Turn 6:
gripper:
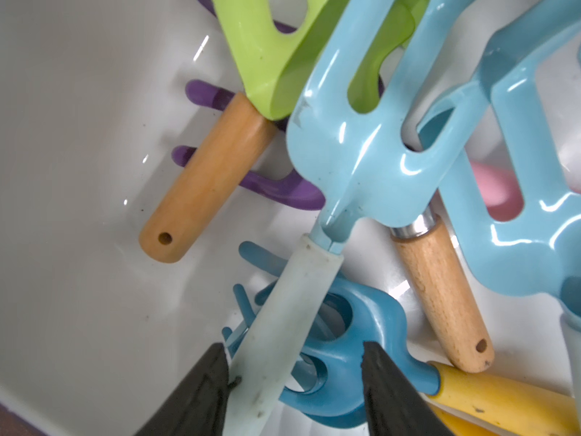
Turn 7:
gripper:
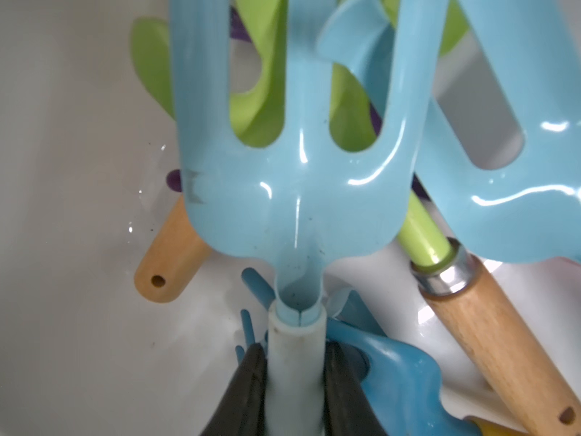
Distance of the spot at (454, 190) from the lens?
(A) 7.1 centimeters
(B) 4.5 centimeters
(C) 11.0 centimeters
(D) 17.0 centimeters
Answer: (A) 7.1 centimeters
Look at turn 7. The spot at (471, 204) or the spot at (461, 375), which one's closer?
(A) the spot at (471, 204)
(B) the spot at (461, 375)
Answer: (A) the spot at (471, 204)
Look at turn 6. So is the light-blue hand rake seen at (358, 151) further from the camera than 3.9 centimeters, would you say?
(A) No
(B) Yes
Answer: (B) Yes
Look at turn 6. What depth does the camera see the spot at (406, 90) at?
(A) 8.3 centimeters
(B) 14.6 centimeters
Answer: (A) 8.3 centimeters
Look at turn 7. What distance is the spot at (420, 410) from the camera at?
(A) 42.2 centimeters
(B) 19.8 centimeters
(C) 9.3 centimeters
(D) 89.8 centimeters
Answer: (C) 9.3 centimeters
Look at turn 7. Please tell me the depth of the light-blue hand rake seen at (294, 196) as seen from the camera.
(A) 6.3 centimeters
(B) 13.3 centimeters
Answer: (A) 6.3 centimeters
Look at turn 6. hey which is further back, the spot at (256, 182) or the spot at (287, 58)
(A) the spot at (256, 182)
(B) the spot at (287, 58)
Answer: (A) the spot at (256, 182)
